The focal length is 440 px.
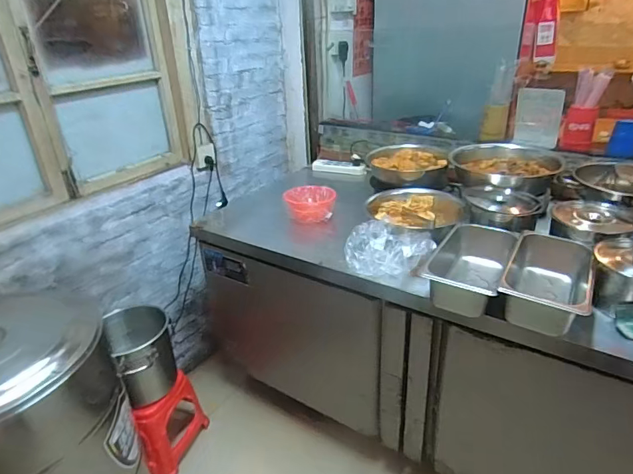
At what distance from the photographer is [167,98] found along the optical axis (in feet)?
5.483

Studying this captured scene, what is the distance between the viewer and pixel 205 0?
1660mm

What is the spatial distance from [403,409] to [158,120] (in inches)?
52.89

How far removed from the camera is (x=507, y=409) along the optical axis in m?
1.142

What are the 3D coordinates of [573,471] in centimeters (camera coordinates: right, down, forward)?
(64.8, 59.3, 110.1)

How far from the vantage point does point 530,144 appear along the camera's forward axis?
164.3 centimetres

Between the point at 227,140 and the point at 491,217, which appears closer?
the point at 491,217

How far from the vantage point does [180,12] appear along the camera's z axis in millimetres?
1596

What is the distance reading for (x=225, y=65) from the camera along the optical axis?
1777mm

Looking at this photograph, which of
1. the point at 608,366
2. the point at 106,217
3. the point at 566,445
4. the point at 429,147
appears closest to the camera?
the point at 608,366

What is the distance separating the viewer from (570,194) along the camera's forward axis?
1.339m

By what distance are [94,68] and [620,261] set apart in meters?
1.639

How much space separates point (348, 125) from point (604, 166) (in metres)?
1.024

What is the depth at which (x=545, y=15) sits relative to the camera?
2051 mm

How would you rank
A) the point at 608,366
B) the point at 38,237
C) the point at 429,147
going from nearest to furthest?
1. the point at 608,366
2. the point at 38,237
3. the point at 429,147

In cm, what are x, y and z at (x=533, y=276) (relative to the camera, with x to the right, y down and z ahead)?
(56.0, 10.2, 112.6)

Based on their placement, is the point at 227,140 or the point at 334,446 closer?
the point at 334,446

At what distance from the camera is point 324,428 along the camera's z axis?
1.670m

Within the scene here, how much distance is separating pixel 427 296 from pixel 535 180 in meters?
0.628

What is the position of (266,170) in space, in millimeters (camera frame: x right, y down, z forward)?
(-241, -325, 2122)

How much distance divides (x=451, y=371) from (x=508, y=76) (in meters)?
1.123

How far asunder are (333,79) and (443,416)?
1582 millimetres

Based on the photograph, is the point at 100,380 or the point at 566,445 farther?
the point at 566,445
